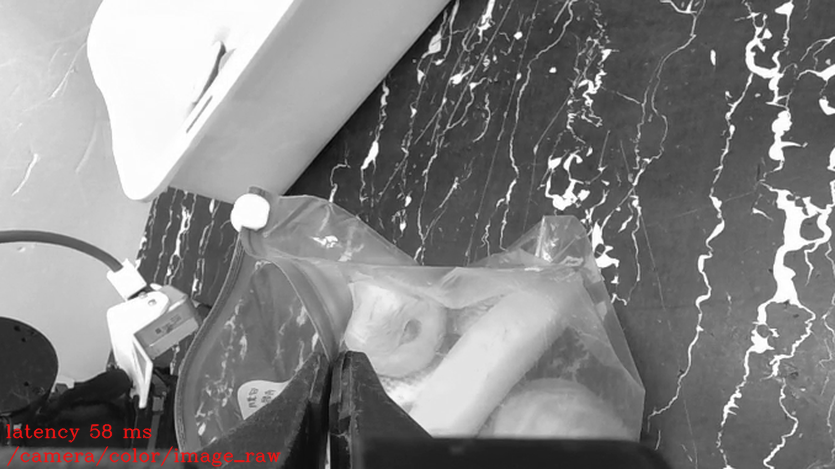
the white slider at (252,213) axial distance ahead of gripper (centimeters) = 8.9
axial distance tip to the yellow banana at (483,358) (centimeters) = 6.7
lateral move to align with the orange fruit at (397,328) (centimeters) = right by 2.8
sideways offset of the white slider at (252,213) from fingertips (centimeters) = left by 3.6
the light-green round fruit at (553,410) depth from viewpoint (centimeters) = 27.1
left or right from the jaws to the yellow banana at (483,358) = right
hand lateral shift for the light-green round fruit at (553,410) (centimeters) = right by 10.6
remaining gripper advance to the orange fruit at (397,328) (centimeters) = 8.3
